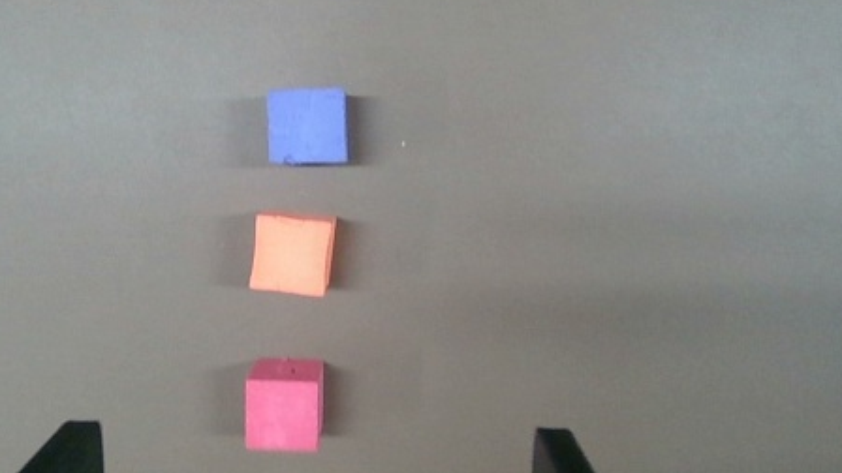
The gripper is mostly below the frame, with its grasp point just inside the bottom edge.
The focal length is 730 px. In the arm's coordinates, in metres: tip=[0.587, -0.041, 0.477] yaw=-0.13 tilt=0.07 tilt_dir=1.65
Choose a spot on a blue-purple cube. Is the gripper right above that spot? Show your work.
Blue-purple cube: pixel (307, 119)
Spot straight below the gripper: (362, 251)
Error right in the image ≈ -0.041 m
Error up in the image ≈ 0.114 m
Image right, in the arm's axes = (cos(yaw), sin(yaw)) = (cos(-0.13), sin(-0.13)) = (0.992, -0.130)
Image up, in the arm's axes = (-sin(yaw), cos(yaw)) = (0.130, 0.992)
Move = error right × image right + error up × image up = -0.041 × (0.992, -0.130) + 0.114 × (0.130, 0.992) = (-0.026, 0.118) m
Goal = tip + move = (0.587, -0.041) + (-0.026, 0.118) = (0.561, 0.077) m
Distance to move = √((-0.026)² + 0.118²) = 0.121 m
Lined up (within 0.02 m)? 0.121 ≥ 0.02, so no
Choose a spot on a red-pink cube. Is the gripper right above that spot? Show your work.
Red-pink cube: pixel (286, 387)
Spot straight below the gripper: (362, 251)
Error right in the image ≈ -0.063 m
Error up in the image ≈ -0.105 m
Image right, in the arm's axes = (cos(yaw), sin(yaw)) = (cos(-0.13), sin(-0.13)) = (0.992, -0.130)
Image up, in the arm's axes = (-sin(yaw), cos(yaw)) = (0.130, 0.992)
Move = error right × image right + error up × image up = -0.063 × (0.992, -0.130) + (-0.105) × (0.130, 0.992) = (-0.076, -0.096) m
Goal = tip + move = (0.587, -0.041) + (-0.076, -0.096) = (0.511, -0.137) m
Distance to move = √((-0.076)² + (-0.096)²) = 0.122 m
Lined up (within 0.02 m)? 0.122 ≥ 0.02, so no
